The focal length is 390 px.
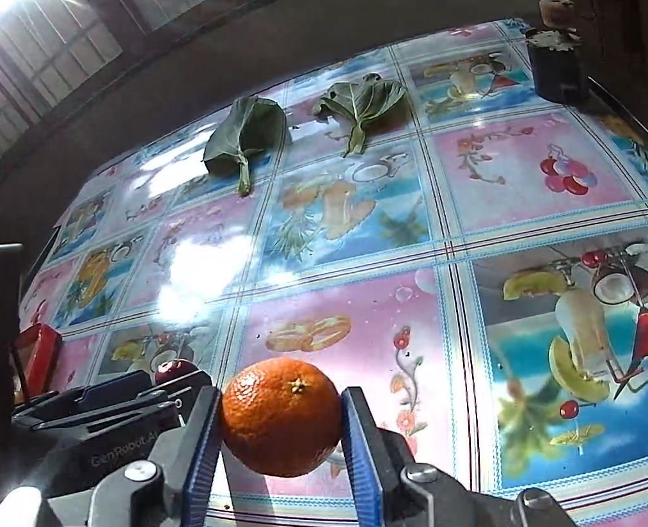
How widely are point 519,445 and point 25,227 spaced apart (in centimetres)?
215.0

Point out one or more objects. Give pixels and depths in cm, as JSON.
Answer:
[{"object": "orange", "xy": [282, 418], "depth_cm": 10.7}]

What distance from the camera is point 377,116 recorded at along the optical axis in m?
0.358

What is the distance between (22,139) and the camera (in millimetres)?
1366

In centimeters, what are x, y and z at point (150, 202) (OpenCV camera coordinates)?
(-22.2, -8.3, 47.2)

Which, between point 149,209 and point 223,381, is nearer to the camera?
point 223,381

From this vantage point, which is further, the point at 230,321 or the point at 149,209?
the point at 149,209

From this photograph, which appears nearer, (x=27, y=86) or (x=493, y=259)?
(x=493, y=259)

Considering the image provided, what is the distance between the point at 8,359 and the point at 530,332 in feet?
0.747

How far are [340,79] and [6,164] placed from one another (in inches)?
72.65

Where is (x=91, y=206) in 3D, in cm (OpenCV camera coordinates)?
(-37.5, -10.1, 55.9)

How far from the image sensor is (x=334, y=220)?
0.291 m

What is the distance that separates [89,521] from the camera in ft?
0.163

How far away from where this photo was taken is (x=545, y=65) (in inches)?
10.87

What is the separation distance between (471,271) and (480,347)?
49 mm

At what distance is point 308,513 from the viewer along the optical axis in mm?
155

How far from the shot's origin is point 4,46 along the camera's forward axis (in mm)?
1127

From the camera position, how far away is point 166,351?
0.264 meters
